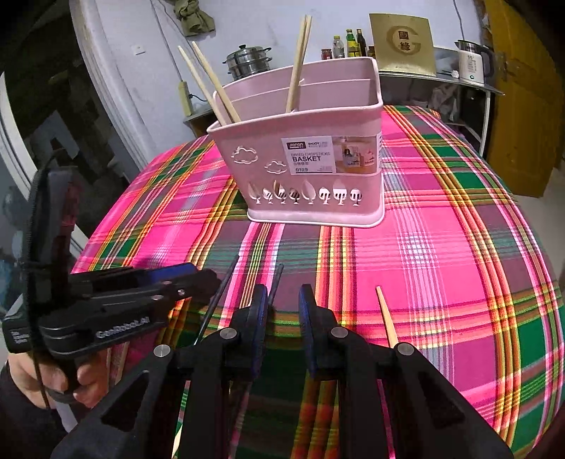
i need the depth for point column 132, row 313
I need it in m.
0.089
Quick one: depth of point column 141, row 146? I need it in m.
0.935
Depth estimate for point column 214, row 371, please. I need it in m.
0.056
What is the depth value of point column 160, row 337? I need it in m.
0.164
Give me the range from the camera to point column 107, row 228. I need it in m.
0.356
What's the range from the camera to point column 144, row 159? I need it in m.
1.000
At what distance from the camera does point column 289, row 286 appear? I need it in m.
0.169
